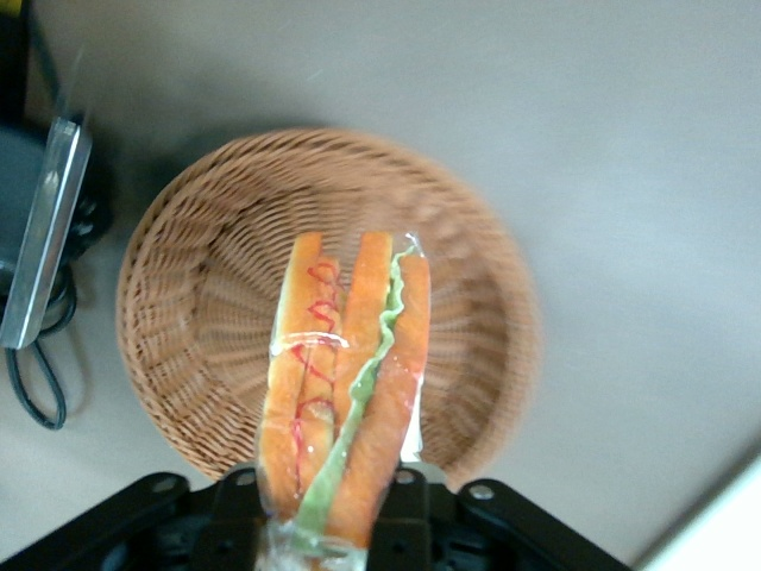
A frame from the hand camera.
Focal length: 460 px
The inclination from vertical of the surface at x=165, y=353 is 34 degrees.
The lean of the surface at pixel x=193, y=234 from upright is 30 degrees.
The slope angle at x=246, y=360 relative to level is 1 degree.
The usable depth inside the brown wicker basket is 2 inches.
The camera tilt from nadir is 18 degrees.
